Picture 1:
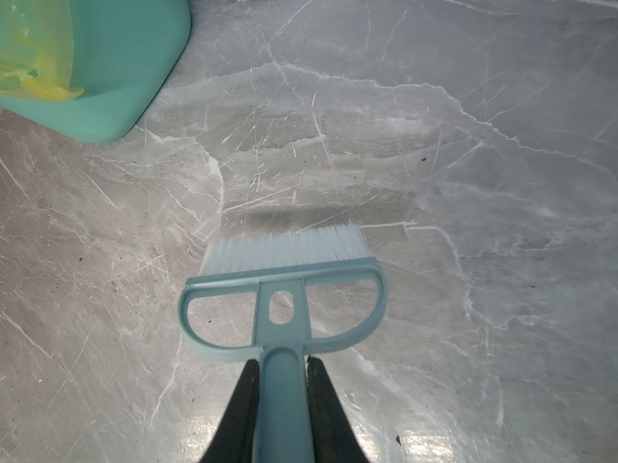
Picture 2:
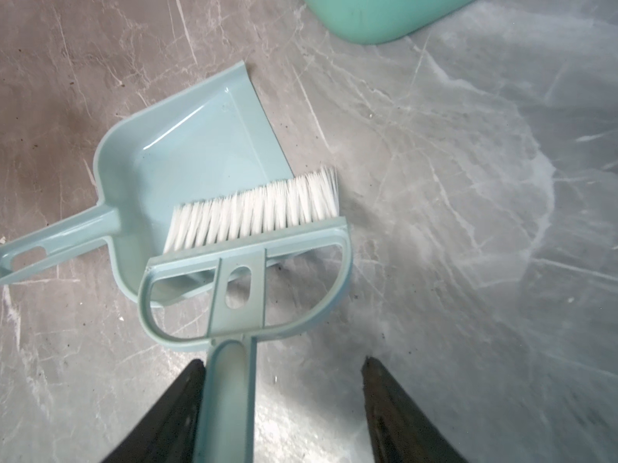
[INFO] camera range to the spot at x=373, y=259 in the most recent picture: 14.6 centimeters
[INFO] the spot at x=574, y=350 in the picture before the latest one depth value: 17.7 centimeters
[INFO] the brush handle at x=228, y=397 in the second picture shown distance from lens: 7.7 centimeters
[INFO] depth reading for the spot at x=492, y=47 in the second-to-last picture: 21.1 centimeters
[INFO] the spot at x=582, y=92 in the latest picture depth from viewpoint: 14.8 centimeters
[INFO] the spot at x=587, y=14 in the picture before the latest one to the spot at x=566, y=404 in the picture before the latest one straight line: 24.8 centimeters
